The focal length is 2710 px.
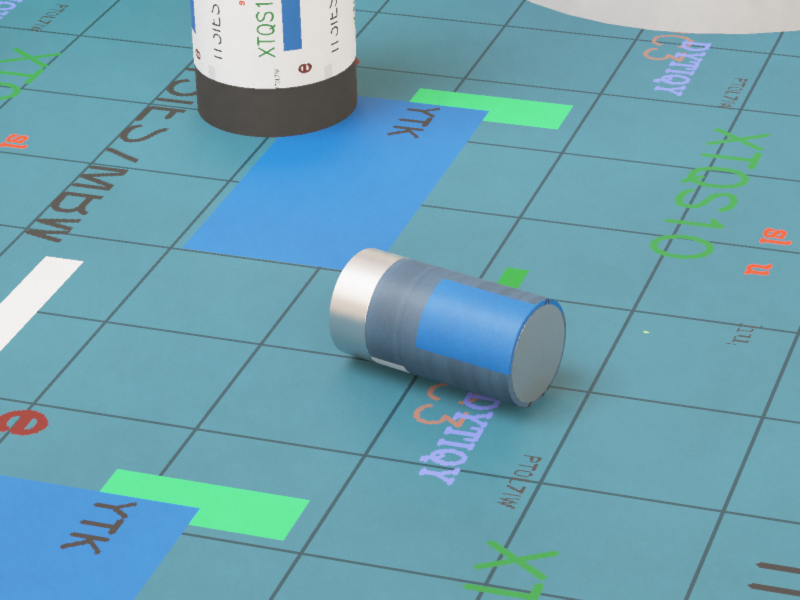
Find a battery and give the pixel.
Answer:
(448,326)

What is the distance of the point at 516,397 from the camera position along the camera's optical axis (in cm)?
61.9

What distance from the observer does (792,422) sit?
24.32 inches

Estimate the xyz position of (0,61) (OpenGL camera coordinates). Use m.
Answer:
(-0.120, 0.072, -0.812)

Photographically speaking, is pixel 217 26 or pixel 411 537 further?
pixel 217 26

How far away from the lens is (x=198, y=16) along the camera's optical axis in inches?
29.72

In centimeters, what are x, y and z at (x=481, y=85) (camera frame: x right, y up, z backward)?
(2.4, 6.2, -78.8)

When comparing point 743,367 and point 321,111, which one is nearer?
point 743,367

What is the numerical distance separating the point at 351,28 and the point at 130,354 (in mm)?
150

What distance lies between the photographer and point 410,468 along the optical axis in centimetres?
60.5

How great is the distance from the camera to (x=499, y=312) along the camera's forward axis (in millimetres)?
616

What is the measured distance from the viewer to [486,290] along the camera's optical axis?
2.042 feet

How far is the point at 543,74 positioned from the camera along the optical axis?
0.793 meters

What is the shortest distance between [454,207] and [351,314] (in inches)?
3.68

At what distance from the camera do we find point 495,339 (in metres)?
0.614

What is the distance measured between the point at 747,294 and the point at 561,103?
124mm

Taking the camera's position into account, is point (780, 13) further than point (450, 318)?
Yes

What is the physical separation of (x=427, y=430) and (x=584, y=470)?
0.039m
